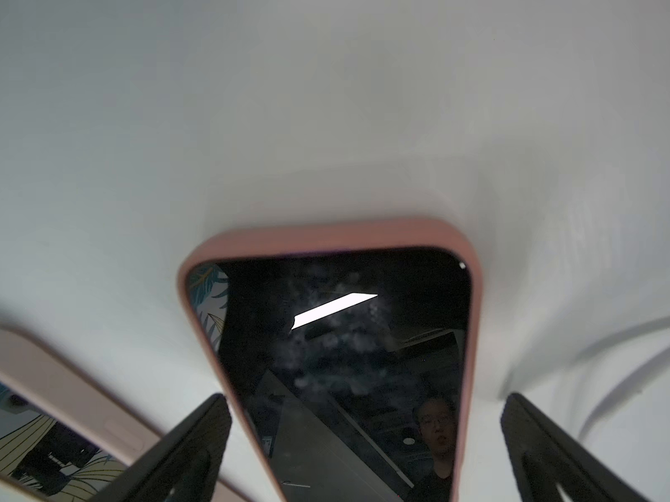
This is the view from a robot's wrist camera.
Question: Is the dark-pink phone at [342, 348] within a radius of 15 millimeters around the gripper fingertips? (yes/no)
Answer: No.

